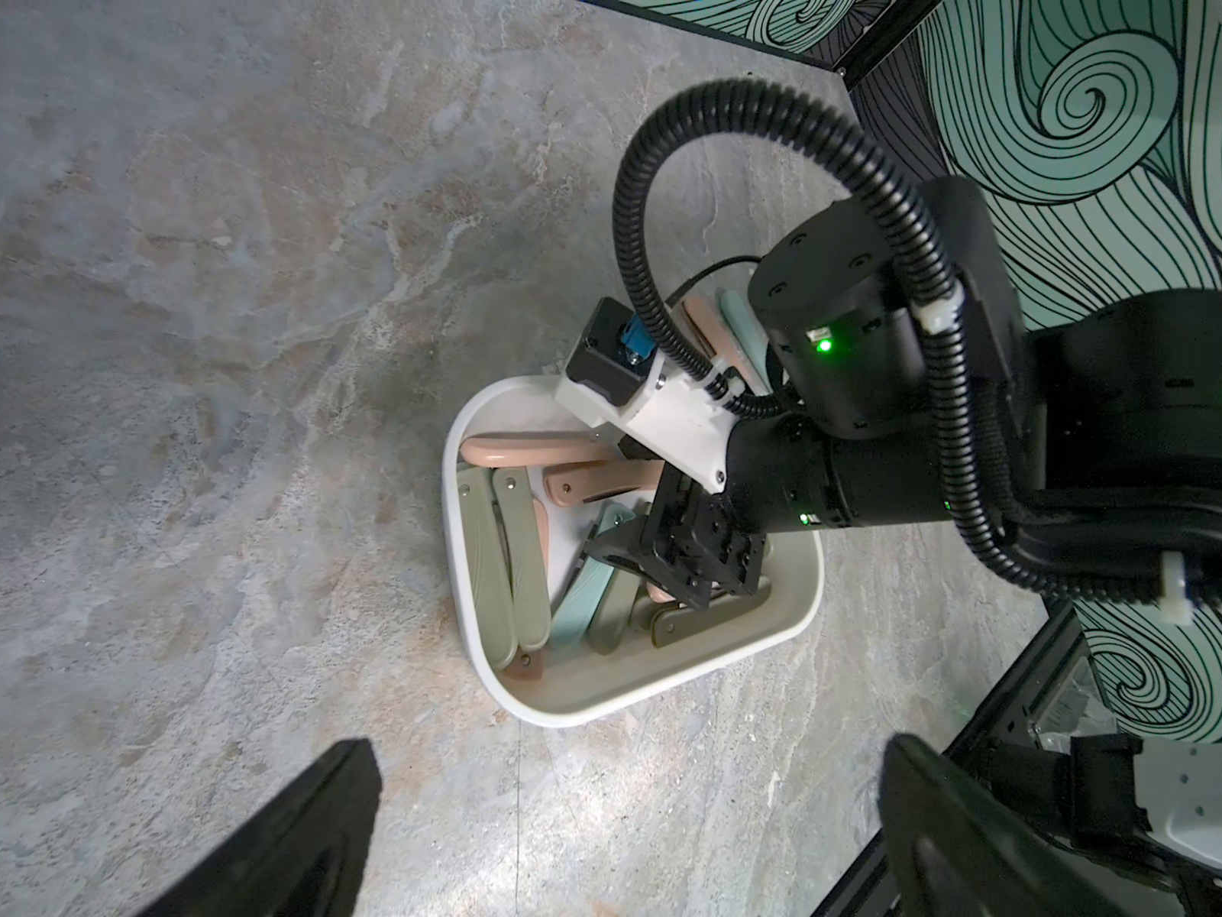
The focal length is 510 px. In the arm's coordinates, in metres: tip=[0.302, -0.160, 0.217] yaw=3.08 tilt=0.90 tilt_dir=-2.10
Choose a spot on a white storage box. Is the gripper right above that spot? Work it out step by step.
White storage box: at (589, 685)
Going straight down, the gripper lands at: (427, 685)
Gap right in the image ~ 0.080 m
Gap up in the image ~ -0.002 m
Image right, in the arm's axes = (cos(yaw), sin(yaw)) = (cos(3.08), sin(3.08)) = (-0.998, 0.062)
Image up, in the arm's axes = (-sin(yaw), cos(yaw)) = (-0.062, -0.998)
Move = gap right * image right + gap up * image up = 0.080 * (-0.998, 0.062) + (-0.002) * (-0.062, -0.998) = (-0.080, 0.007) m
New position = tip + move = (0.302, -0.160) + (-0.080, 0.007) = (0.222, -0.153) m
Length of the move = sqrt((-0.080)**2 + 0.007**2) = 0.080 m
Lined up (within 0.02 m)? 0.080 >= 0.02, so no
